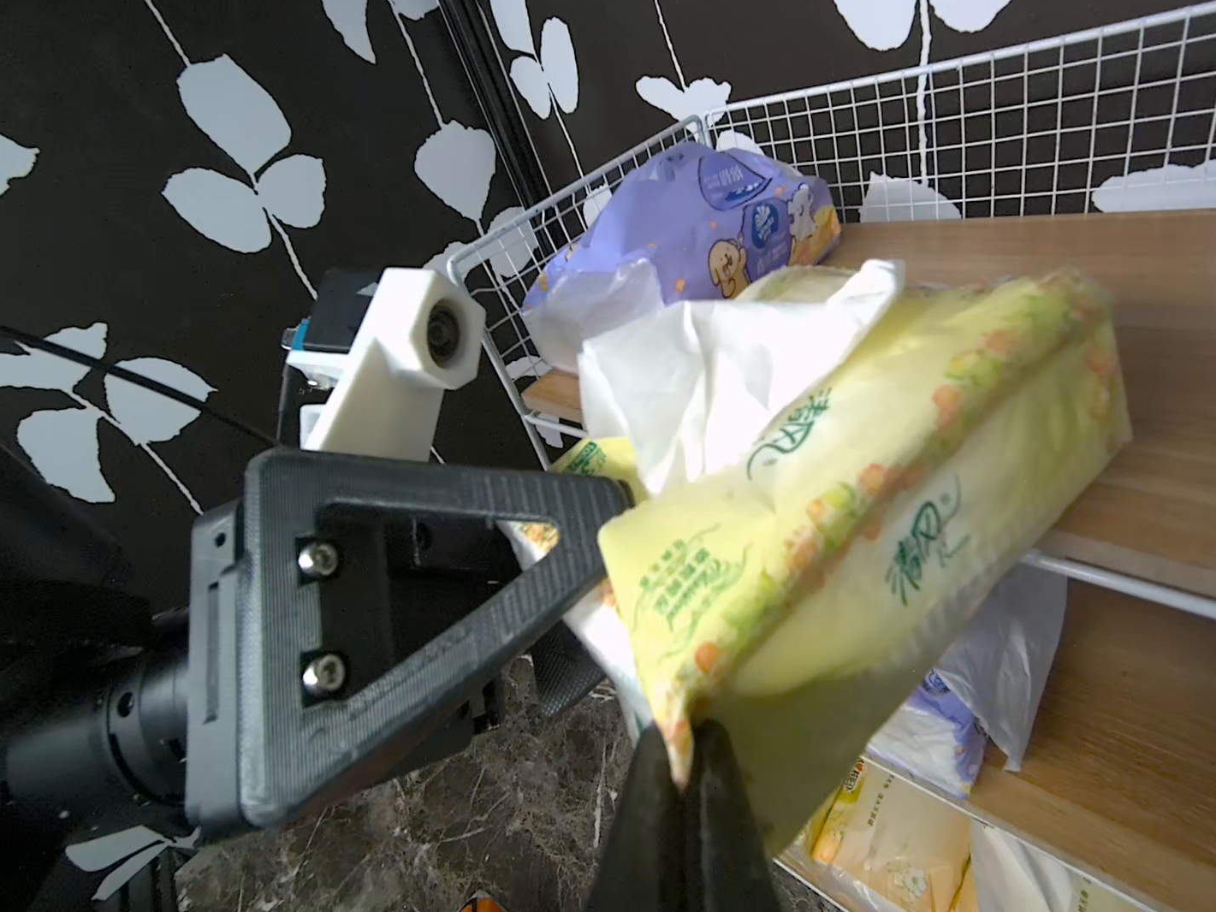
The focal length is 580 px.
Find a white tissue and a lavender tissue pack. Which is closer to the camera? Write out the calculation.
White tissue: at (691, 377), depth ≈ 13.3 cm
Lavender tissue pack: at (714, 217), depth ≈ 23.3 cm
Depths: 13.3 < 23.3
Closer to the camera: white tissue
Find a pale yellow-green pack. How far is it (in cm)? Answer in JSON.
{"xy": [799, 574], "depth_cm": 9.1}
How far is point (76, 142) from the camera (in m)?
0.489
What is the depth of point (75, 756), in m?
0.146
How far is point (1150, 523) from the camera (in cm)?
13.7
